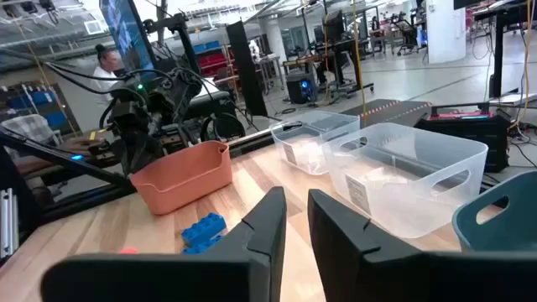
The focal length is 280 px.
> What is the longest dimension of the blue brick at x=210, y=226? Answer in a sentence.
The longest side of the blue brick at x=210, y=226 is approximately 0.067 metres.
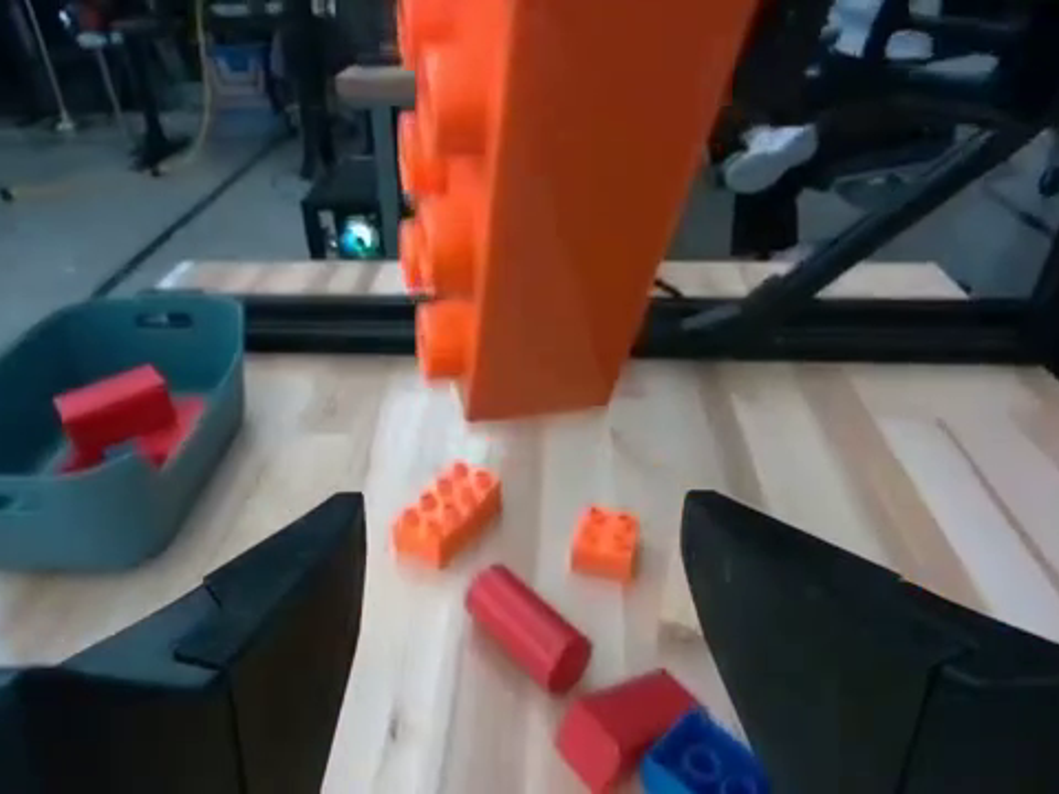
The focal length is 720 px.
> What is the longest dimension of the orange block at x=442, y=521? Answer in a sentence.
The longest side of the orange block at x=442, y=521 is approximately 0.069 metres.
